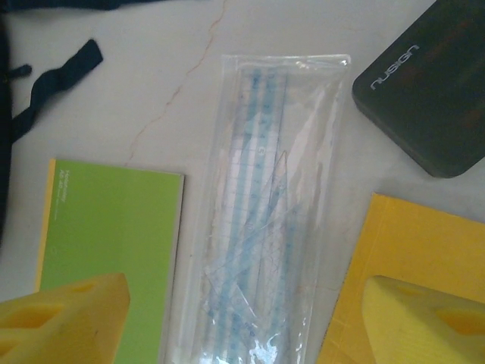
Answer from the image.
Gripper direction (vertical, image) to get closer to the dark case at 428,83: up.
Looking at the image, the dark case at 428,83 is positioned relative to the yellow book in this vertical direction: up.
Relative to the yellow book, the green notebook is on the left in the image.
